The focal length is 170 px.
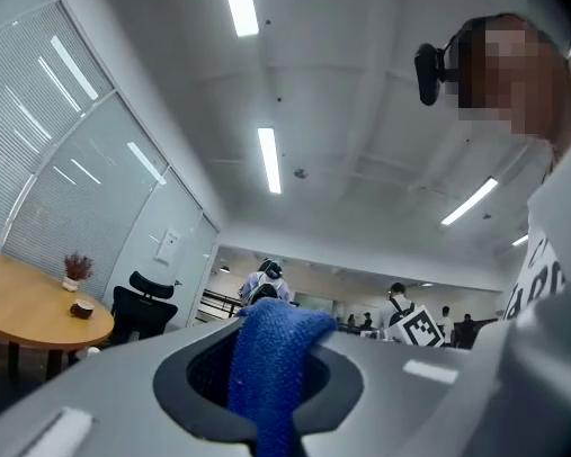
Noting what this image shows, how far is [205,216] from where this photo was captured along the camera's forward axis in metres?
2.95

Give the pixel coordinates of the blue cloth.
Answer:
[274,384]

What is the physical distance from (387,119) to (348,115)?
0.62 m

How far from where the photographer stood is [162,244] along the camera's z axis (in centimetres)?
191.0

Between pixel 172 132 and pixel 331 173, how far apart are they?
2876 mm

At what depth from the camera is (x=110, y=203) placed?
1.09 metres

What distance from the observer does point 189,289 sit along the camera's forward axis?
272.1 cm

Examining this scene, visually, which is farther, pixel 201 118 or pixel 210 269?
pixel 210 269

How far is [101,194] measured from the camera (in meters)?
0.98

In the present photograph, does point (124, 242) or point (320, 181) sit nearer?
point (124, 242)

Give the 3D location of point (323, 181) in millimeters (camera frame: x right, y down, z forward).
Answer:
(825, -987, 3589)

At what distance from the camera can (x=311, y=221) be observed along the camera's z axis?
381.7cm

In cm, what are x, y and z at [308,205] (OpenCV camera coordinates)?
(53.0, -53.9, 399.5)

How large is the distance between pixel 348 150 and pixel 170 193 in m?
2.96

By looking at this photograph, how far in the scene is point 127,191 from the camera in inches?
49.99

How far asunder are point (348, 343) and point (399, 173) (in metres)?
3.86

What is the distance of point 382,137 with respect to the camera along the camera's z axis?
100.19 inches

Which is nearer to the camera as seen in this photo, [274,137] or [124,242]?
[124,242]
